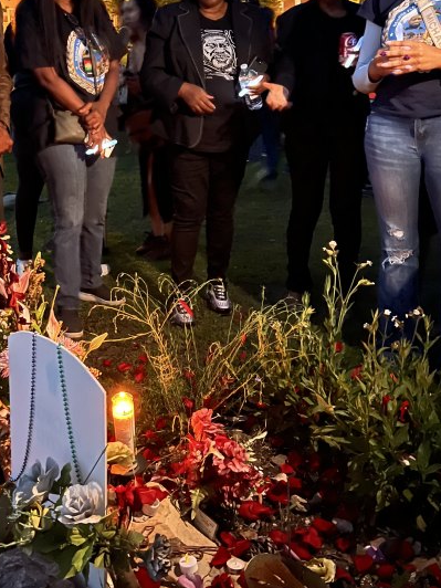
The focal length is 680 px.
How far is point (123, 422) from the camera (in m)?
2.072
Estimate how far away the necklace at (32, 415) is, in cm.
161.1
